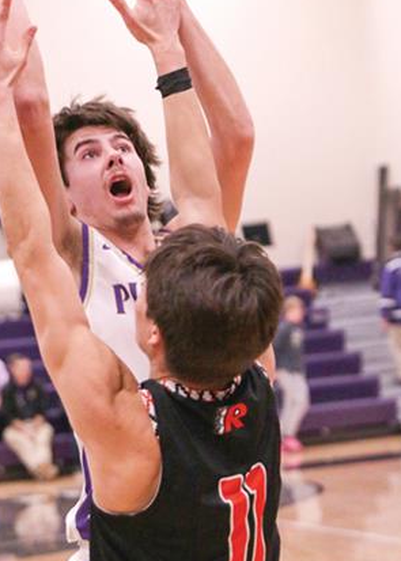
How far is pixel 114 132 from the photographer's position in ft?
10.6

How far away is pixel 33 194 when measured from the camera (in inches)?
99.1

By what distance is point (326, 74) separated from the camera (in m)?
19.2

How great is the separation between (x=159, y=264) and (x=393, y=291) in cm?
1306

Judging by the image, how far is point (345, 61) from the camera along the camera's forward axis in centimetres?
1924

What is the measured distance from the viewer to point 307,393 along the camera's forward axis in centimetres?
1448

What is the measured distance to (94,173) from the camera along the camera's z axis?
3140mm

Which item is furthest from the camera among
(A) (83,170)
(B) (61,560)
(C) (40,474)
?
(C) (40,474)

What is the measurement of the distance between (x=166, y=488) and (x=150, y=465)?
0.06 meters

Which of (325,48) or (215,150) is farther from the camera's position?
(325,48)

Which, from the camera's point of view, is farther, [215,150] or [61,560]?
[61,560]

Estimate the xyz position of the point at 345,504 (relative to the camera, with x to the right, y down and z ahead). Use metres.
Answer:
(0.98, 1.51, 10.14)

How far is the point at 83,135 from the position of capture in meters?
3.20

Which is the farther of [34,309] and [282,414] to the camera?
[282,414]

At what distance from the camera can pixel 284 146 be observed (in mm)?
19084

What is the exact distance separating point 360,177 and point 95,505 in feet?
56.2

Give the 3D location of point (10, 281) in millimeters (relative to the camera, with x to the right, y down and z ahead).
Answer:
(-2151, 16, 16819)

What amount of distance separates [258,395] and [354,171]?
1698 cm

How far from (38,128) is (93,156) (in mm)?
269

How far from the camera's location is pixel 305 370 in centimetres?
1568

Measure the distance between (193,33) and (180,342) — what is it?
3.40 ft

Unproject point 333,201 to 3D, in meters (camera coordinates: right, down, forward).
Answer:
(1.72, -1.02, 19.26)

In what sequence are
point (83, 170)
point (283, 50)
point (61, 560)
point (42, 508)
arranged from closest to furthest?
point (83, 170) < point (61, 560) < point (42, 508) < point (283, 50)
